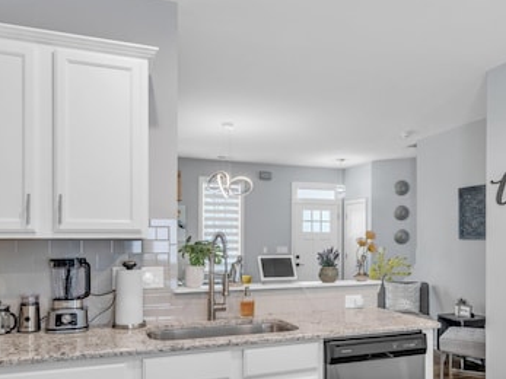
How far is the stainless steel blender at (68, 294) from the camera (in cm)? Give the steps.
Edge pixels: (71, 257), (66, 332)
Physical size ≈ 37.9 cm
Apparent size = √((71 - 66)² + (332 - 257)²) = 75 px
Focal length ≈ 470 px
Distance = focal length · physical size / apparent size = 470 · 37.9 / 75 = 237.5 cm
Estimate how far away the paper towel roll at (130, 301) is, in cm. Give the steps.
Edge pixels: (128, 269), (128, 328)
Physical size ≈ 30.8 cm
Apparent size = 328 - 269 = 59 px
Distance = focal length · physical size / apparent size = 470 · 30.8 / 59 = 245.4 cm
